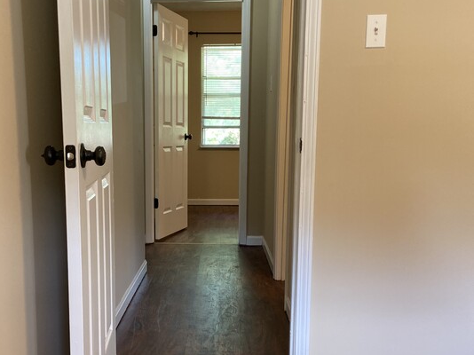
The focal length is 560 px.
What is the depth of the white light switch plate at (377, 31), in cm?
203.3
